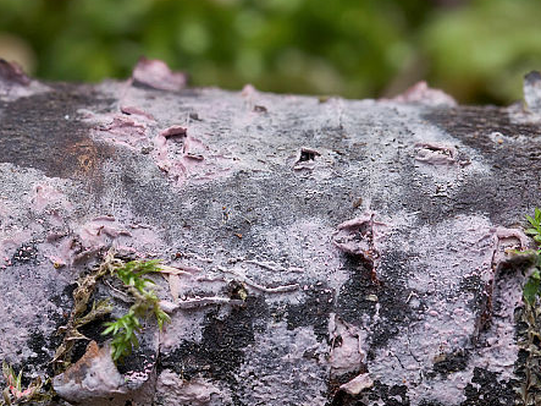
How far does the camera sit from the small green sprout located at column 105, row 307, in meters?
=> 0.14 meters
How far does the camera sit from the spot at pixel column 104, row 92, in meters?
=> 0.17 meters
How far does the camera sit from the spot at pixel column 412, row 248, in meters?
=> 0.14 meters
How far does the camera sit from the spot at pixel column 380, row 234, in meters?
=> 0.14 meters
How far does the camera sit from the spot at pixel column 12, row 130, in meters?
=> 0.16 meters
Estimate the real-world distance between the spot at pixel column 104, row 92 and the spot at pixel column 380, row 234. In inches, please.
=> 2 inches
